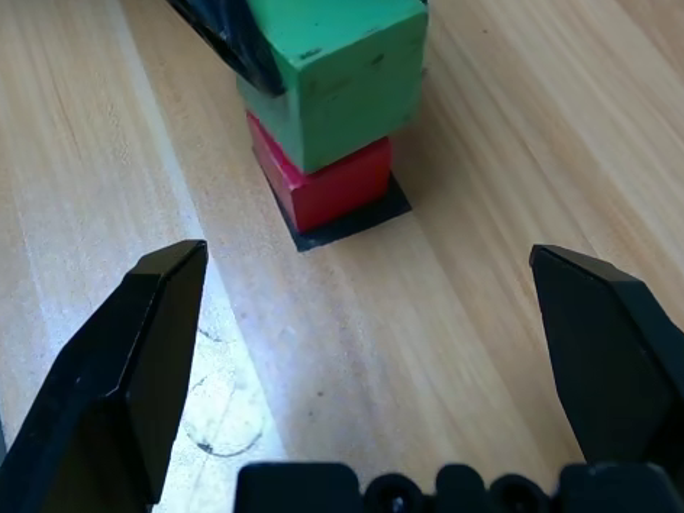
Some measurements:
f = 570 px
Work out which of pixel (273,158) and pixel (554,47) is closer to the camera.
Pixel (273,158)
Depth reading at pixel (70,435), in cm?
7 centimetres
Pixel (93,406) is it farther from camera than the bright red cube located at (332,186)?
No
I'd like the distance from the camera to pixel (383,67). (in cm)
16 centimetres
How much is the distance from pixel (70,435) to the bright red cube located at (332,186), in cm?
15 centimetres
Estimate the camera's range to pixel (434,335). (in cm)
21 centimetres
